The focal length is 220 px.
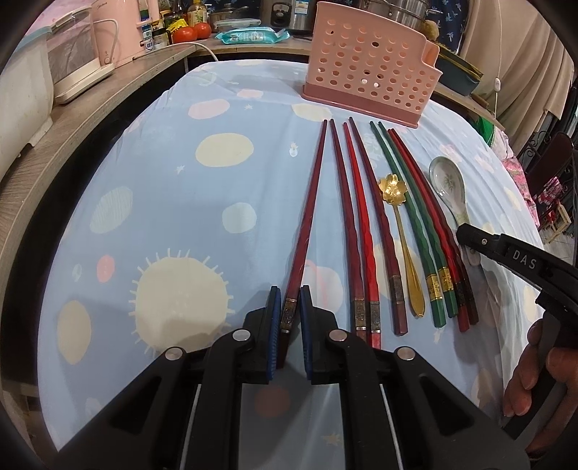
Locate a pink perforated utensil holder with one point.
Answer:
(368,68)

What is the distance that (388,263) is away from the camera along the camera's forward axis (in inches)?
5.60

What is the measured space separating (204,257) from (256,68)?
0.363 metres

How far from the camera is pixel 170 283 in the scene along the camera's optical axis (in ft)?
0.391

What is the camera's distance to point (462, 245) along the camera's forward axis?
158 mm

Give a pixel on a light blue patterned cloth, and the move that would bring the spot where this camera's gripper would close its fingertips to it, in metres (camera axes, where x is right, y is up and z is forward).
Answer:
[173,202], offset (-0.087, 0.059, 0.019)

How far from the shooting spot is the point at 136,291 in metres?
0.112

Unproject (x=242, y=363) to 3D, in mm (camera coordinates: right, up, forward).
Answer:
(-16, -45, 68)

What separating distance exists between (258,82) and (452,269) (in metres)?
0.336

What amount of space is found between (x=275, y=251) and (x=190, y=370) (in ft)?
0.294

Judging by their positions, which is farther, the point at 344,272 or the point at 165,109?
the point at 165,109

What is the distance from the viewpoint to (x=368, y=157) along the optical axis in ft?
0.665

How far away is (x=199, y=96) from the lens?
239mm

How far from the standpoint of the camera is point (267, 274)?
131mm

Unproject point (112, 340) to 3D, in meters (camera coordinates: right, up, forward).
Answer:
(-0.110, -0.066, 0.093)

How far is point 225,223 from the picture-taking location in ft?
0.478

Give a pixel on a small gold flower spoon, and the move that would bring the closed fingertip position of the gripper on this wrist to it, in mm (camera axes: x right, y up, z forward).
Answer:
(397,216), offset (89, 49, 37)

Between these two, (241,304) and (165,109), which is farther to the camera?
(165,109)

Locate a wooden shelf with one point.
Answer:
(72,108)

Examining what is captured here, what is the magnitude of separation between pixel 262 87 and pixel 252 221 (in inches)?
9.11

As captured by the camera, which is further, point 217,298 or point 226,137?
point 226,137
